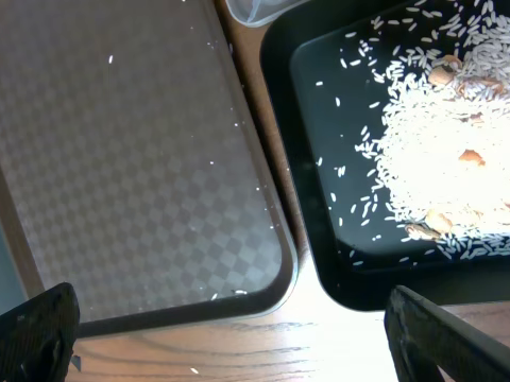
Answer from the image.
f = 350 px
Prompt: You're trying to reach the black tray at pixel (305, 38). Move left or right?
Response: For the black tray at pixel (305, 38), it's right.

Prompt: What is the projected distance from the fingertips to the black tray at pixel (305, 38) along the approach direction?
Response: 17.9 centimetres ahead.

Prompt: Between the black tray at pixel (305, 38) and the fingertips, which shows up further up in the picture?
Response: The black tray at pixel (305, 38) is further up in the picture.

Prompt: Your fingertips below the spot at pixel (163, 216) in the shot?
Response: Yes.

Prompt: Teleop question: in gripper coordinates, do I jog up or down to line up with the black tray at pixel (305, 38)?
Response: Move the gripper up.

